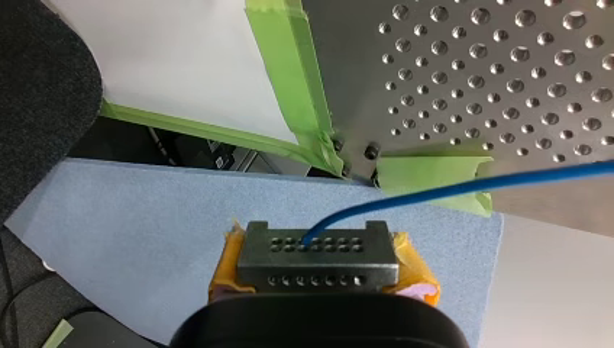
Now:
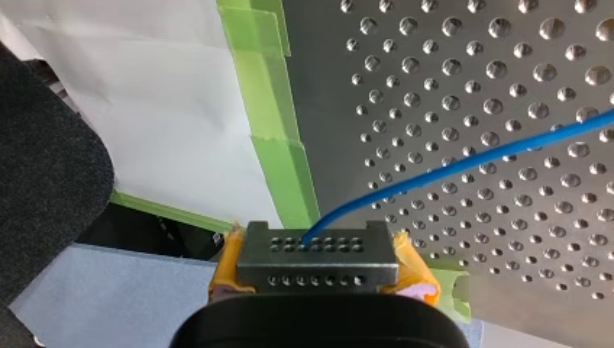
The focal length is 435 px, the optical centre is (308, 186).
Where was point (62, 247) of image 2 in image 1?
[55, 160]
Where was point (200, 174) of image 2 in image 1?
[193, 70]
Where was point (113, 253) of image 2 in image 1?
[109, 165]
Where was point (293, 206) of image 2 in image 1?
[297, 98]
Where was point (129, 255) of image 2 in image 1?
[126, 167]
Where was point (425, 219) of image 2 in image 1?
[446, 96]
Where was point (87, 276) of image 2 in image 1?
[86, 192]
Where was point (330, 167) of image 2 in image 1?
[338, 41]
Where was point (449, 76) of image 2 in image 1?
out of view
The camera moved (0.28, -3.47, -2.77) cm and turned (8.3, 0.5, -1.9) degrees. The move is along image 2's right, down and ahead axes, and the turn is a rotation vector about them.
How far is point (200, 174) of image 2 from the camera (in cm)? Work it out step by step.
In image 1: (193, 70)
Lens distortion: small
Corrected for the turn = (193, 70) rotated by (-8.3, -0.5, 1.9) degrees = (195, 132)
Parallax in y = 132 - 174 = -42 px
Pixels from centre = 132 - 186 = -54 px
Depth = (focal length * move down - pixels from centre * move ahead) / parallax = (435 * (-3.47) - (-54) * (-2.77)) / (-42) = (-1509.45 - 149.58) / (-42) = -1659.03 / (-42) = 39.5 cm
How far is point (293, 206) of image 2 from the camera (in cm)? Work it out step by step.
In image 1: (297, 98)
Lens distortion: small
Corrected for the turn = (297, 98) rotated by (-8.3, -0.5, 1.9) degrees = (295, 162)
Parallax in y = 162 - 206 = -44 px
Pixels from centre = 162 - 186 = -24 px
Depth = (focal length * move down - pixels from centre * move ahead) / parallax = (435 * (-3.47) - (-24) * (-2.77)) / (-44) = (-1509.45 - 66.48) / (-44) = -1575.93 / (-44) = 35.8 cm
